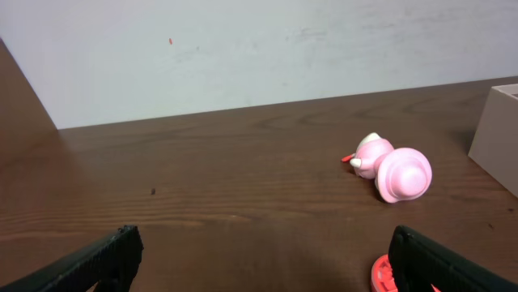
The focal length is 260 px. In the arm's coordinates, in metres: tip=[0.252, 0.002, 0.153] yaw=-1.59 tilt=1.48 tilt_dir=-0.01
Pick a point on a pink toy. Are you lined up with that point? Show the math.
Pink toy: pixel (400, 169)
Going straight down, the gripper lands: below the picture
Gap right in the picture ≈ 0.145 m
Gap up in the picture ≈ 0.174 m
Picture right, in the arm's axes = (cos(yaw), sin(yaw)) = (cos(-1.59), sin(-1.59)) = (-0.019, -1.000)
Picture up, in the arm's axes = (-sin(yaw), cos(yaw)) = (1.000, -0.019)
Move = gap right * picture right + gap up * picture up = 0.145 * (-0.019, -1.000) + 0.174 * (1.000, -0.019) = (0.171, -0.148) m
Goal = tip + move = (0.252, 0.002) + (0.171, -0.148) = (0.423, -0.146) m
Length of the move = sqrt(0.171^2 + (-0.148)^2) = 0.226 m
Lined up (within 0.02 m)? 0.226 >= 0.02, so no
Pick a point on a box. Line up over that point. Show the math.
Box: pixel (494, 151)
Going straight down, the gripper lands: below the picture
Gap right in the picture ≈ 0.277 m
Gap up in the picture ≈ 0.207 m
Picture right, in the arm's axes = (cos(yaw), sin(yaw)) = (cos(-1.59), sin(-1.59)) = (-0.019, -1.000)
Picture up, in the arm's axes = (-sin(yaw), cos(yaw)) = (1.000, -0.019)
Move = gap right * picture right + gap up * picture up = 0.277 * (-0.019, -1.000) + 0.207 * (1.000, -0.019) = (0.202, -0.281) m
Goal = tip + move = (0.252, 0.002) + (0.202, -0.281) = (0.454, -0.279) m
Length of the move = sqrt(0.202^2 + (-0.281)^2) = 0.346 m
Lined up before moving (within 0.02 m)? 0.346 >= 0.02, so no
